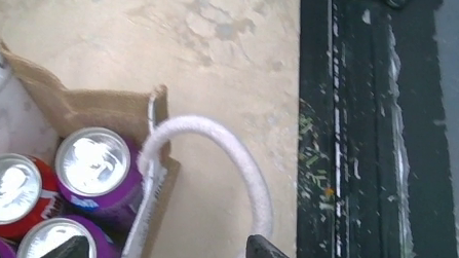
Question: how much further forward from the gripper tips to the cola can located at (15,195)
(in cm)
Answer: 10.4 cm

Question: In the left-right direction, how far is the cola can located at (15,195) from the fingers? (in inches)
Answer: left by 4.6 in

